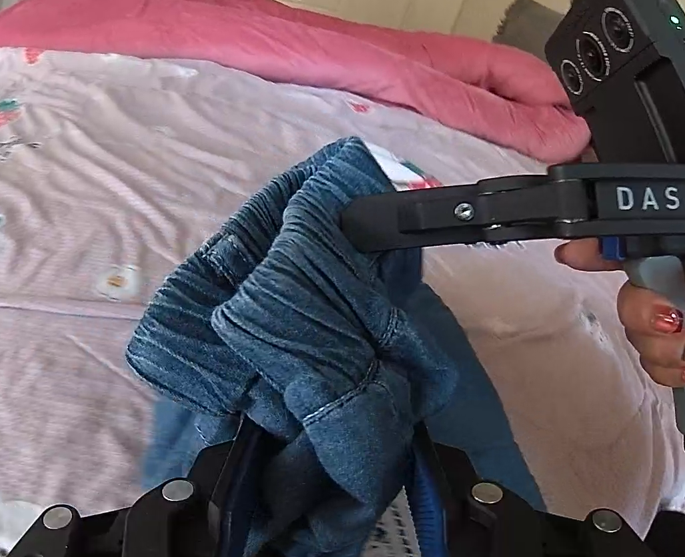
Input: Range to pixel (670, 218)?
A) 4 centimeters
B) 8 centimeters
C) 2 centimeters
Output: B
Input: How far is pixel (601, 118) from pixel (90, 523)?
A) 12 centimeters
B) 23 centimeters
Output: B
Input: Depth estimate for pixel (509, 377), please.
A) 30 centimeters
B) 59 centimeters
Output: A
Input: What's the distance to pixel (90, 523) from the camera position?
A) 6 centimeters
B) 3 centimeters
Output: A
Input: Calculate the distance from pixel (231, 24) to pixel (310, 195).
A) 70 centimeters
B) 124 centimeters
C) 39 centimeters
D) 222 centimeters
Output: A
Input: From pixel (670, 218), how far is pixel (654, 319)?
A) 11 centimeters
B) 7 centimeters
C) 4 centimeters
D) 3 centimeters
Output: B
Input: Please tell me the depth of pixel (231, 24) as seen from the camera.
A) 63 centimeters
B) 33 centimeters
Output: A
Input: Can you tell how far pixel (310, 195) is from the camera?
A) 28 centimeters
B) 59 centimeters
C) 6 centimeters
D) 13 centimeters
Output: D
